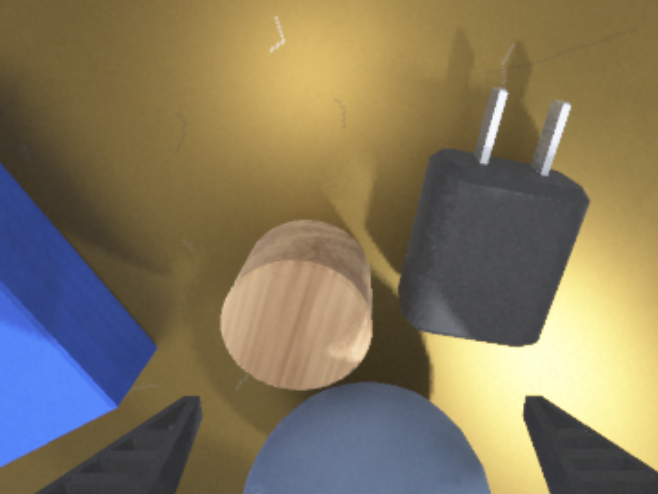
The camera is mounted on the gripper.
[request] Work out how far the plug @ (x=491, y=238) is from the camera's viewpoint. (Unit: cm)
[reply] Close to 8.9 cm.
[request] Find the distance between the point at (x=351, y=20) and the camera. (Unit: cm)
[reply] Roughly 9.5 cm from the viewpoint.
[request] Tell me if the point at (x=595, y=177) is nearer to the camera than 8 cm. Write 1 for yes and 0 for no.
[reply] 0
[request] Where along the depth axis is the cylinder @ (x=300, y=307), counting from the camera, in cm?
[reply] Maybe 9.7 cm.
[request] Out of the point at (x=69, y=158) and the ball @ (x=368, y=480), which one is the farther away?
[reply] The point at (x=69, y=158) lies farther out.
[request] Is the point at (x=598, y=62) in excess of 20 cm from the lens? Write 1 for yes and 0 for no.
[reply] 0
